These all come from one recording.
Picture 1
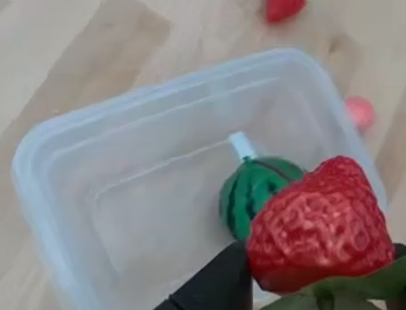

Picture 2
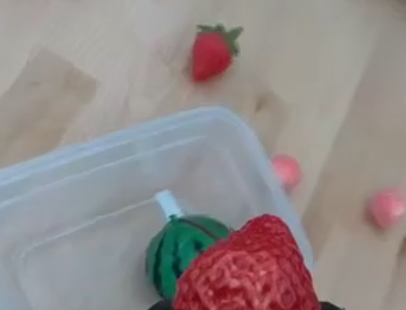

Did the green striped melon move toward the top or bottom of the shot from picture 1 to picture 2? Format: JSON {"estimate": "bottom"}
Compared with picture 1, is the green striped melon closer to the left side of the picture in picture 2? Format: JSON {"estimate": "yes"}
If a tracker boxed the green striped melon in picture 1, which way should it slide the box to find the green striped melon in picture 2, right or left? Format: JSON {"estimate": "left"}
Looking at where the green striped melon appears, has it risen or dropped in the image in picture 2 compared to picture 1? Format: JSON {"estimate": "dropped"}
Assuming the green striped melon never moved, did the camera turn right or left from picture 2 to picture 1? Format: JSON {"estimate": "left"}
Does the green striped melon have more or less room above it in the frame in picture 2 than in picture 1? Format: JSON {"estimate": "more"}
